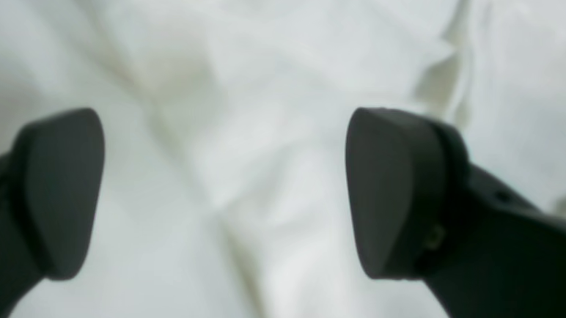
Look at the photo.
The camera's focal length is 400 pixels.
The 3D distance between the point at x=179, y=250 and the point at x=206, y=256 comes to 1.1 cm.
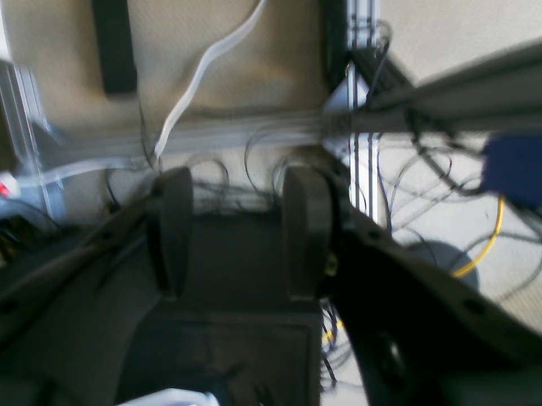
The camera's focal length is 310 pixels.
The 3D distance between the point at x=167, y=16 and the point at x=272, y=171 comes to 42.6 cm.
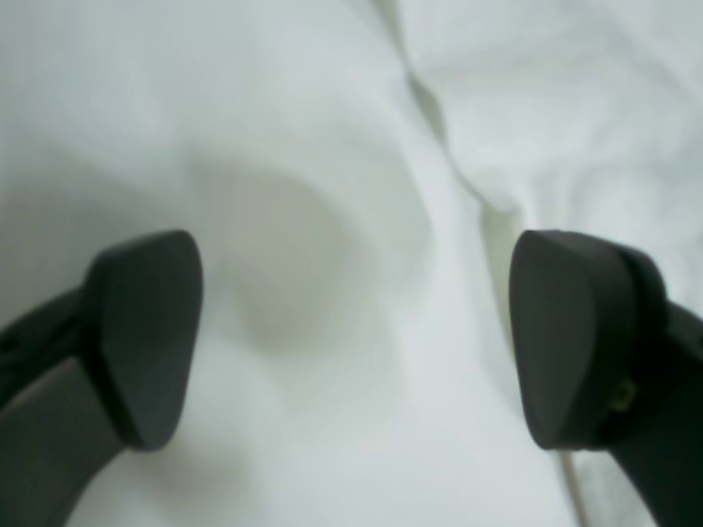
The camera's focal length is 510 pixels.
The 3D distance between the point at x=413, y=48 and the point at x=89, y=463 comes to 12.7 cm.
